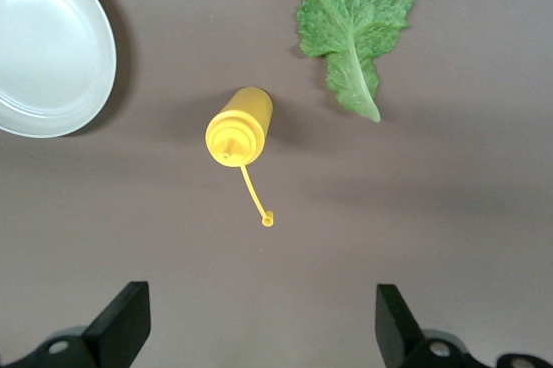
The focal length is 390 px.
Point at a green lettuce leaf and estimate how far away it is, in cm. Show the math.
Location: (359, 0)
Edge pixels: (297, 14), (395, 43)
Span in pixels = √((395 - 297)² + (43 - 14)²) = 102 px
Real span ≈ 11.0 cm
Distance from the camera = focal length × real span / span in pixels = 390 × 11.0 / 102 = 42.1 cm
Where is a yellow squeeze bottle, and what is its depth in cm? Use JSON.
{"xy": [236, 132], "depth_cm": 29.9}
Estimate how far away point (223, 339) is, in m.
0.554
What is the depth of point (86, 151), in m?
0.465
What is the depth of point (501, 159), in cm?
45.8
